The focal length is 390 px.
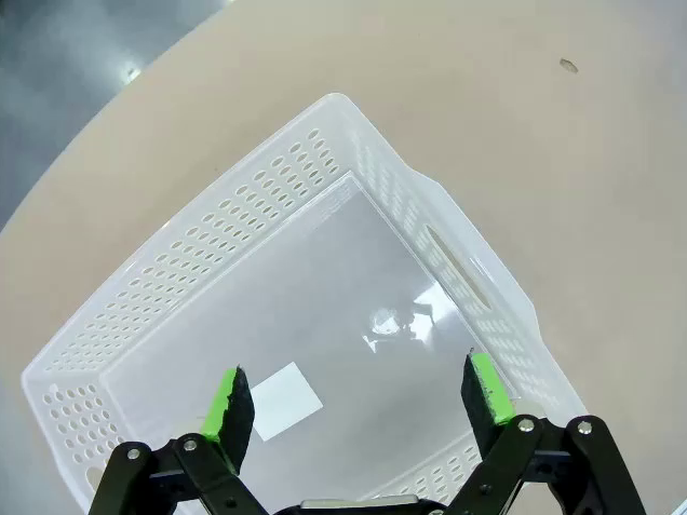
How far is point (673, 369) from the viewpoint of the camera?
20.5 centimetres

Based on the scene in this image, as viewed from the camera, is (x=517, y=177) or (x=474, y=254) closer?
(x=474, y=254)

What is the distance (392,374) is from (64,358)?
0.23 m

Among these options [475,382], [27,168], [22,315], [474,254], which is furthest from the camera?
[27,168]

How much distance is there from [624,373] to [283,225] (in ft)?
0.85

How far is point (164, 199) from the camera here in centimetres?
27.4

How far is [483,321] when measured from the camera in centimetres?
20.9

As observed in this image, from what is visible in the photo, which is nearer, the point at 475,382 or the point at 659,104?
the point at 475,382

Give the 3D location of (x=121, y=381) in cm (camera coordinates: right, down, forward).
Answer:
(-17.5, 9.7, 26.3)

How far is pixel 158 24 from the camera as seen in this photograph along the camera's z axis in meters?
1.39

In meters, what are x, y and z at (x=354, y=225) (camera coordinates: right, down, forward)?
(0.007, -0.021, 0.252)

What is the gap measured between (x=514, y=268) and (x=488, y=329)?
50mm

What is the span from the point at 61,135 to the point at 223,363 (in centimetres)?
177.3

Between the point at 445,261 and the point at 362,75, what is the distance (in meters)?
0.15

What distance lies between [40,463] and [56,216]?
0.25 metres

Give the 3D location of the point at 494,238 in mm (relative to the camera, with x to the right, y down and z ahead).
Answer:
(96, -13, 238)

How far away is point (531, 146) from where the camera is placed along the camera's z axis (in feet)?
0.79

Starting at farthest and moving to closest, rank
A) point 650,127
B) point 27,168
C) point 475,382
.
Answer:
point 27,168, point 650,127, point 475,382

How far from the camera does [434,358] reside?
0.23 meters

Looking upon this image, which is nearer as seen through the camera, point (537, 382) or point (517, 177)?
point (537, 382)

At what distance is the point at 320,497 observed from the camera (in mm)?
231

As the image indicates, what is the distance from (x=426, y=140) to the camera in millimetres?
252

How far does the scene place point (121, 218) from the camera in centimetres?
27.8
